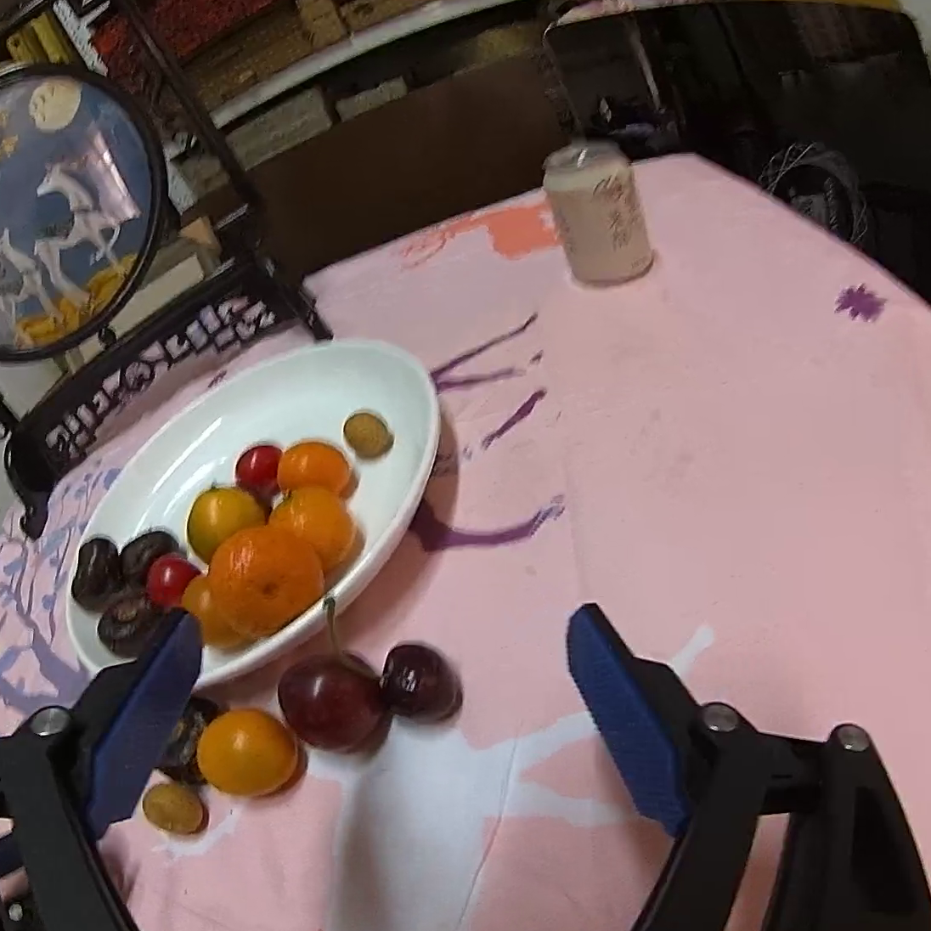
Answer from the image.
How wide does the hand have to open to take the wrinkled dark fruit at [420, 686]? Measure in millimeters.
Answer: 27 millimeters
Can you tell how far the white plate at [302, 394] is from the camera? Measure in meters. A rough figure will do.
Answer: 0.36 meters
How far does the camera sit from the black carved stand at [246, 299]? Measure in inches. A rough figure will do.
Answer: 19 inches
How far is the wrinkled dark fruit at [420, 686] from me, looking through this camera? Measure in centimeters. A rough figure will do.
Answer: 16 centimeters
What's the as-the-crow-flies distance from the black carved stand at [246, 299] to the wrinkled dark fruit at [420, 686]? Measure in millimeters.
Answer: 434 millimeters
